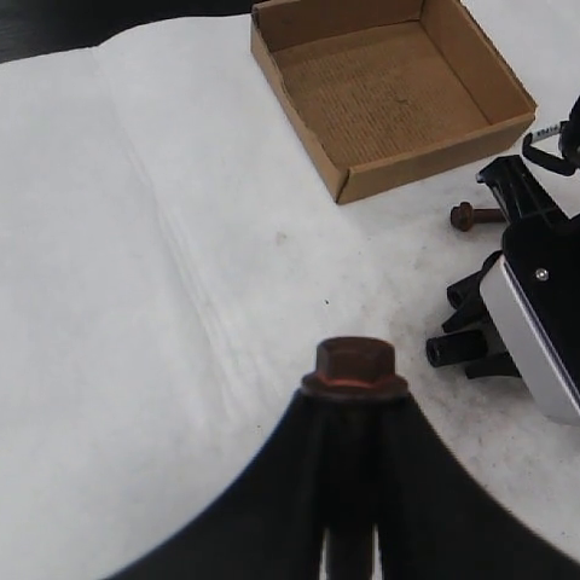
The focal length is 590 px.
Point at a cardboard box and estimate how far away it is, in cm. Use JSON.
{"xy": [430, 158], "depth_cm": 39.9}
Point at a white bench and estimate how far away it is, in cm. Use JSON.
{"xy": [97, 242], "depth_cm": 36.0}
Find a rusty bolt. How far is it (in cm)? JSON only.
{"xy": [360, 363], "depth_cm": 10.8}
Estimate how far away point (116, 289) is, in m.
0.348
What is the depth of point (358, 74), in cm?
46.2
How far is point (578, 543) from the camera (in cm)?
32.6
